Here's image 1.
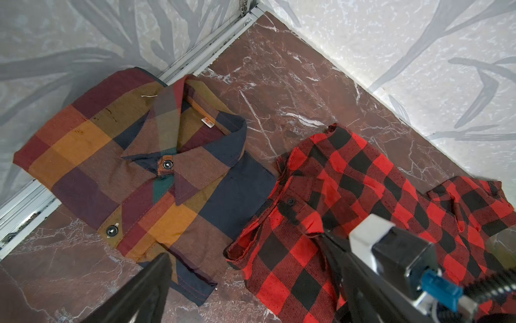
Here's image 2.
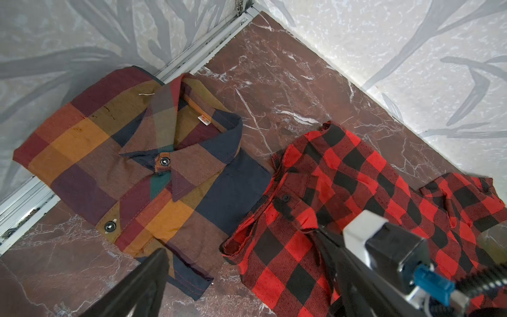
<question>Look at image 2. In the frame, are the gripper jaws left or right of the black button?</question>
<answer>Right</answer>
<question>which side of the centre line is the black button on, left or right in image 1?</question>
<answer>Left</answer>
